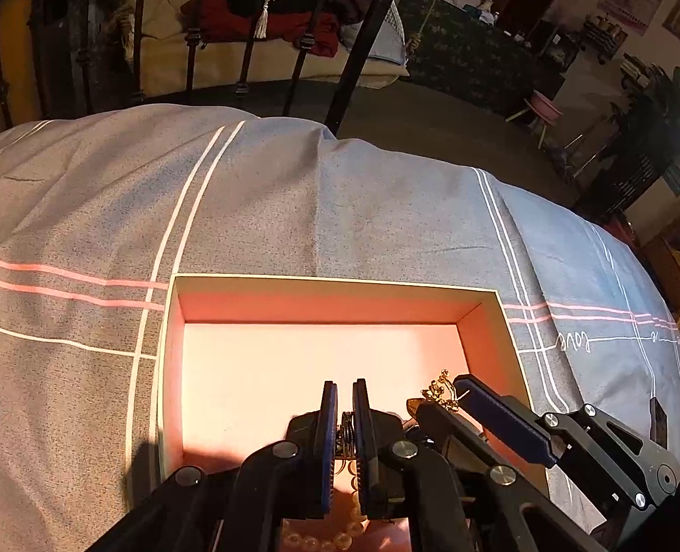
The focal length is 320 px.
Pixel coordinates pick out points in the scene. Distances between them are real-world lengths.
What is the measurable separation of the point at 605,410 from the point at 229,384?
346 millimetres

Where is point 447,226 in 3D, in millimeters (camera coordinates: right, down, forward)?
(101, -48, 283)

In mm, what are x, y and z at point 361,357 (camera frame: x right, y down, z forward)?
(14, 50, 191)

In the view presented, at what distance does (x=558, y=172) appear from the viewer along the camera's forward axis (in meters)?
2.111

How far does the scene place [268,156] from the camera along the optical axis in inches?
10.15

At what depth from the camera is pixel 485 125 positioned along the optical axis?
6.559ft

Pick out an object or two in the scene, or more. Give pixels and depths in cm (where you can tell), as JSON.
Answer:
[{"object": "pearl bracelet", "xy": [343, 541]}, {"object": "pink-lined open box", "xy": [327, 301], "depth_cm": 17.3}]

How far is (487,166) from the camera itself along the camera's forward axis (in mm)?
1578

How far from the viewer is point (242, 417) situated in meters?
0.150

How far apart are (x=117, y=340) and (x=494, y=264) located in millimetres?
312

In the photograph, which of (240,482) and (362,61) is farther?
(362,61)

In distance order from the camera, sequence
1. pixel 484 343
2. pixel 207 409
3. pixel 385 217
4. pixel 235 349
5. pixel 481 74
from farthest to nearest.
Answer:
pixel 481 74, pixel 385 217, pixel 484 343, pixel 235 349, pixel 207 409

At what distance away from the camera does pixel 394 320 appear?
20.7cm

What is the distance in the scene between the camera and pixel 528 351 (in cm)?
23.7

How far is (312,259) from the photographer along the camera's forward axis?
0.719 ft

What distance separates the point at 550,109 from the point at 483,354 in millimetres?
2812

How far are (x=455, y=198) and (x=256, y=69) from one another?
93.6 centimetres

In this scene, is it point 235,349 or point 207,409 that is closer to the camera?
point 207,409
